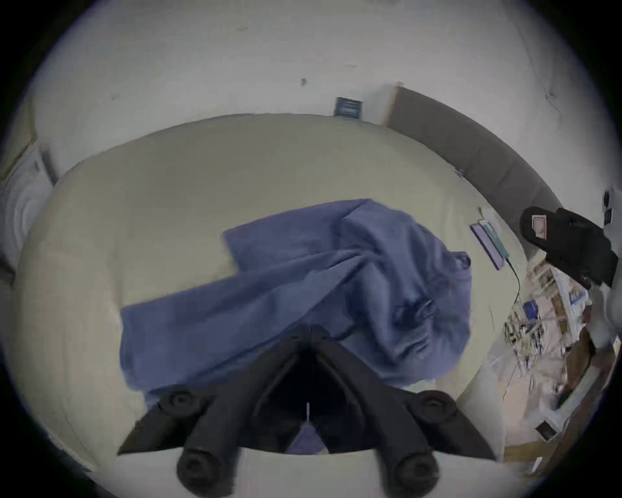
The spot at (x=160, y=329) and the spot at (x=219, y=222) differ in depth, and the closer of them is the spot at (x=160, y=329).
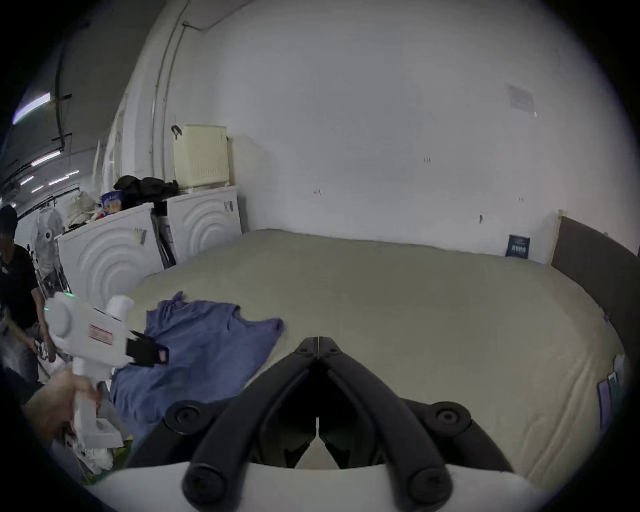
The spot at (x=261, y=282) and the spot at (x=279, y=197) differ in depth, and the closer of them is the spot at (x=261, y=282).
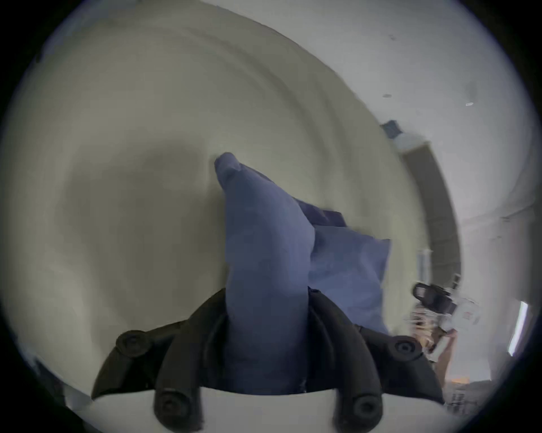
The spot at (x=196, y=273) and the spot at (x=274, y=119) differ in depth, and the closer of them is the spot at (x=196, y=273).
